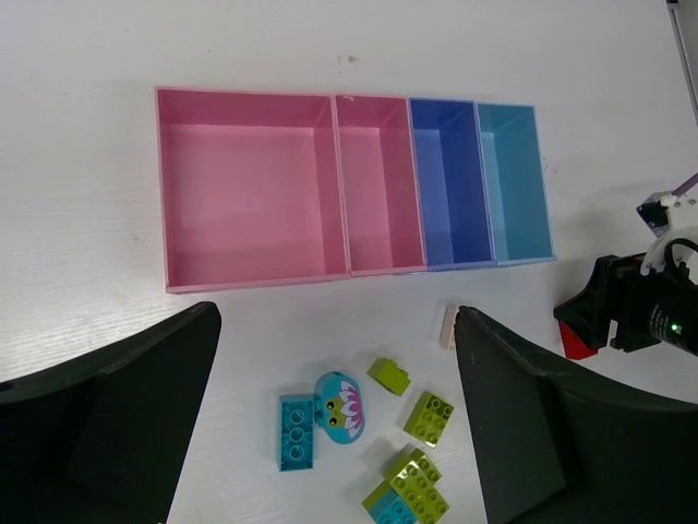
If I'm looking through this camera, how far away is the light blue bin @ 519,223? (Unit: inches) 18.9 inches
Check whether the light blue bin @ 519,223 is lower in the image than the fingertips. no
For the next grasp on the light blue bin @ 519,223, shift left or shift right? right
